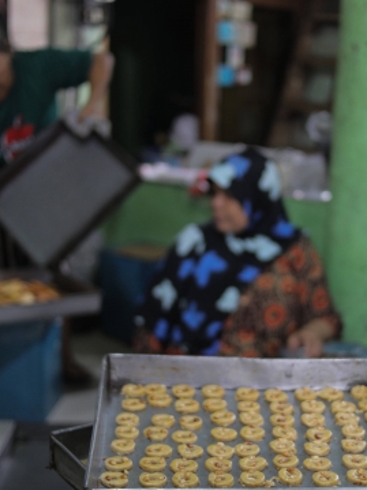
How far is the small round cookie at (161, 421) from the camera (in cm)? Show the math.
Endpoints: (151, 417), (174, 422)
Real size ≈ 5.0 cm
Size in the image = √((174 − 151)² + (422 − 417)²) = 24 px
Focal length ≈ 740 px
Distance from the camera = focal length × real size / size in the image = 740 × 5.0 / 24 = 154.2 cm
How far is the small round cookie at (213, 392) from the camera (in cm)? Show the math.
Endpoints: (201, 391), (224, 391)
Real size ≈ 5.2 cm
Size in the image = 224 − 201 = 23 px
Distance from the camera = focal length × real size / size in the image = 740 × 5.2 / 23 = 167.3 cm
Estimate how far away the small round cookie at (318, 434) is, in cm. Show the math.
Endpoints: (305, 433), (332, 435)
Real size ≈ 5.5 cm
Size in the image = √((332 − 305)² + (435 − 433)²) = 27 px
Distance from the camera = focal length × real size / size in the image = 740 × 5.5 / 27 = 150.7 cm
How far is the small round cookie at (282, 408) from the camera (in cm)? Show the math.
Endpoints: (269, 407), (293, 409)
Real size ≈ 5.3 cm
Size in the image = √((293 − 269)² + (409 − 407)²) = 24 px
Distance from the camera = focal length × real size / size in the image = 740 × 5.3 / 24 = 163.4 cm
